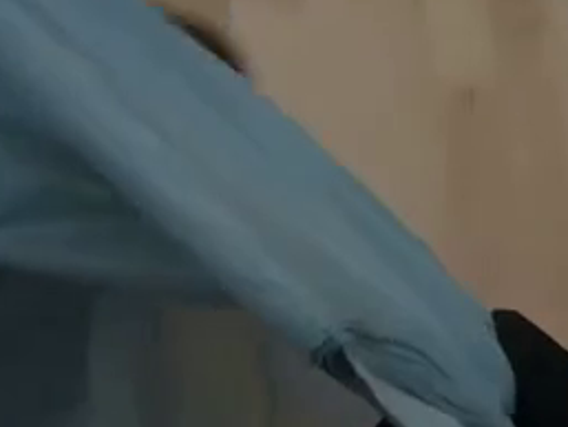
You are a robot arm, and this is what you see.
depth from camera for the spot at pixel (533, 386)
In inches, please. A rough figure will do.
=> Its depth is about 3 inches.
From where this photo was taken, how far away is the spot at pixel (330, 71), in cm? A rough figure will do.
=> It's 46 centimeters away.
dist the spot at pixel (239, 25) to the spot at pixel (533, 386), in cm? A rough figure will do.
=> 42 centimeters
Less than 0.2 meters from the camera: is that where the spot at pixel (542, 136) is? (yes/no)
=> No
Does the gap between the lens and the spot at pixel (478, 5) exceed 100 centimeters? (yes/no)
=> No
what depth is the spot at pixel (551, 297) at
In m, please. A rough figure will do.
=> Roughly 0.40 meters from the viewpoint.
